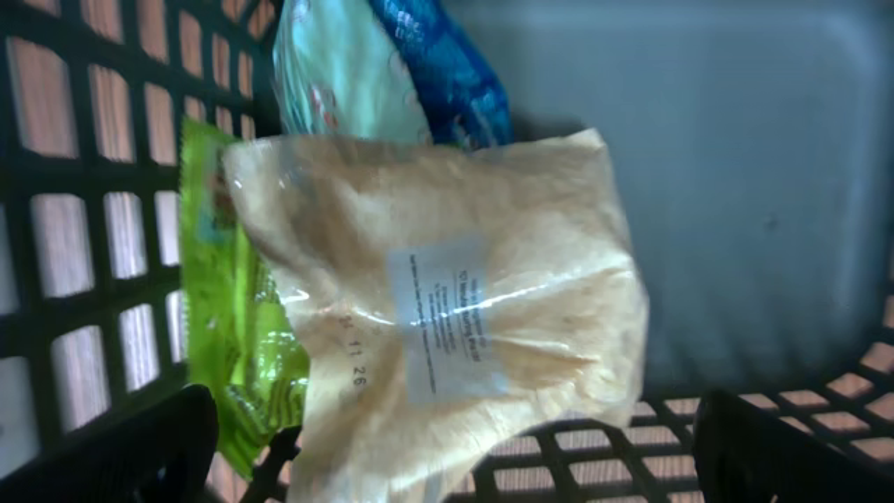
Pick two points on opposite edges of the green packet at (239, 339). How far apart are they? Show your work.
Actual span ≈ 11.8 cm
Endpoints: (181, 163), (271, 436)
Span in pixels = √((271 − 181)² + (436 − 163)²) = 287 px
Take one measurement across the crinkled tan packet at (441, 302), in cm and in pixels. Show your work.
Actual span ≈ 12.6 cm
Endpoints: (295, 331), (634, 266)
Span in pixels = √((634 − 295)² + (331 − 266)²) = 345 px
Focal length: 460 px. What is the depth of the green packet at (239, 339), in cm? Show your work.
Depth = focal length × actual span / span in pixels = 460 × 11.8 / 287 = 18.9 cm
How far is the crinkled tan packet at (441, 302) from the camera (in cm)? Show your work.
Depth = focal length × actual span / span in pixels = 460 × 12.6 / 345 = 16.8 cm
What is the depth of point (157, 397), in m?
0.150
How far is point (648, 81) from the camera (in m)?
0.252
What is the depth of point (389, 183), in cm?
16.5
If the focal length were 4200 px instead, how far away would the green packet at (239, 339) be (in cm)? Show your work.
Depth = focal length × actual span / span in pixels = 4200 × 11.8 / 287 = 172.7 cm
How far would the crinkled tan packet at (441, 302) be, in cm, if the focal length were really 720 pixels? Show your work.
Depth = focal length × actual span / span in pixels = 720 × 12.6 / 345 = 26.3 cm
